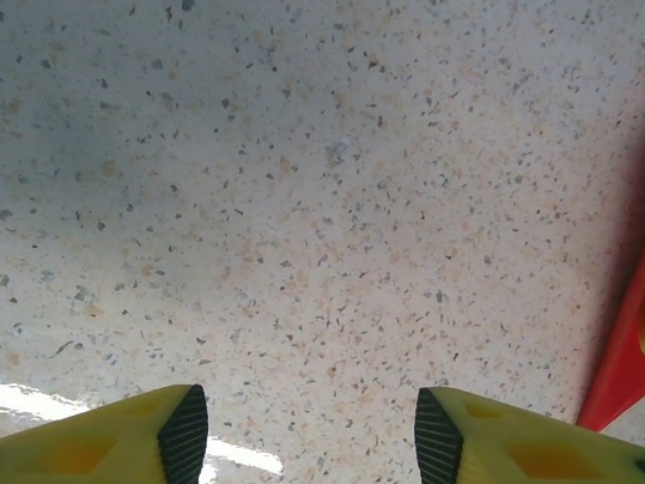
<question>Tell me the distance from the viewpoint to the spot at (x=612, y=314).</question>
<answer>23.4 centimeters</answer>
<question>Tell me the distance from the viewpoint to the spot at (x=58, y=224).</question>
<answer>12.8 centimeters</answer>
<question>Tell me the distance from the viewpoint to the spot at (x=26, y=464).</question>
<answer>6.1 centimeters</answer>
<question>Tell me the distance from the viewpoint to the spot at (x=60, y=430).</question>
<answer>6.9 centimeters</answer>
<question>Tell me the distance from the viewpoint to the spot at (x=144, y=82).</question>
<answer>13.0 centimeters</answer>
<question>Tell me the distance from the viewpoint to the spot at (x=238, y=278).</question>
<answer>15.2 centimeters</answer>
